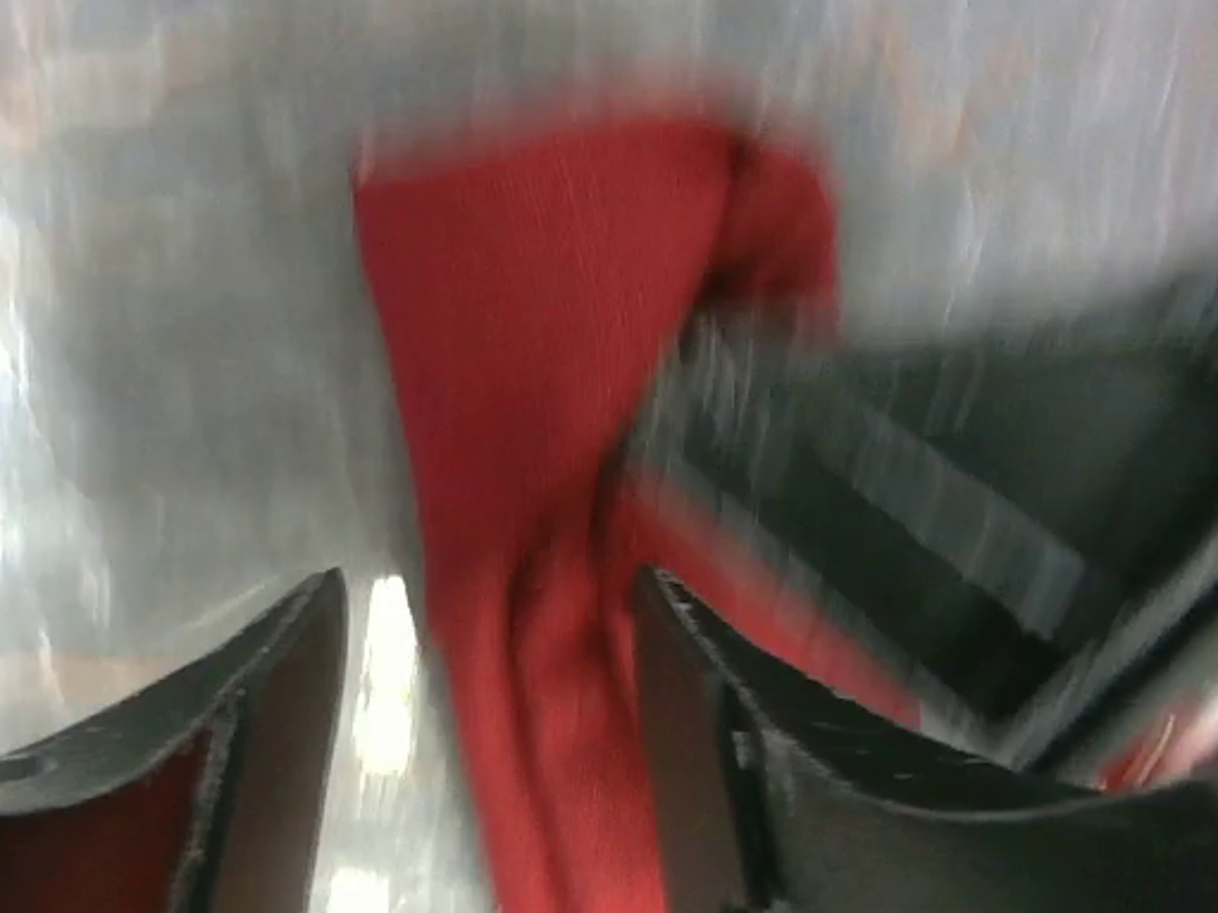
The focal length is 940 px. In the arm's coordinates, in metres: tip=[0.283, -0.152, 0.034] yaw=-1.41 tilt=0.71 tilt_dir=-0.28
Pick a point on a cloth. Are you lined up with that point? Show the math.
Cloth: at (539, 261)
Going straight down, the gripper lands at: (443, 550)
Gap right in the picture: about 0.014 m
Gap up in the picture: about 0.051 m
Picture right, in the arm's axes = (cos(yaw), sin(yaw)) = (cos(-1.41), sin(-1.41)) = (0.160, -0.987)
Picture up, in the arm's axes = (-sin(yaw), cos(yaw)) = (0.987, 0.160)
Move = gap right * picture right + gap up * picture up = 0.014 * (0.160, -0.987) + 0.051 * (0.987, 0.160) = (0.053, -0.006) m
Goal = tip + move = (0.283, -0.152) + (0.053, -0.006) = (0.336, -0.158) m
Length of the move = sqrt(0.053^2 + (-0.006)^2) = 0.053 m
Lined up (within 0.02 m)? 0.053 >= 0.02, so no
